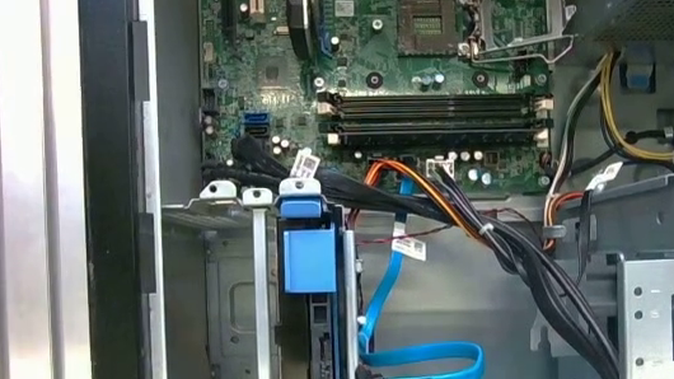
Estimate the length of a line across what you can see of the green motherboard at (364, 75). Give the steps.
Actual size ≈ 24.3 cm
Edges: (202, 75), (548, 75)
Size in the image = 548 − 202 = 346 px
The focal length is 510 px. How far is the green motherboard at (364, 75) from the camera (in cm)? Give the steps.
Distance from the camera = focal length × actual size / size in the image = 510 × 24.3 / 346 = 35.8 cm
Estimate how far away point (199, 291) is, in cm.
34.1
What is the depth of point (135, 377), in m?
0.194
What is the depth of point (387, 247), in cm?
37.0
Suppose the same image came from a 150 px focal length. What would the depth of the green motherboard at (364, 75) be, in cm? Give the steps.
Distance from the camera = focal length × actual size / size in the image = 150 × 24.3 / 346 = 10.5 cm
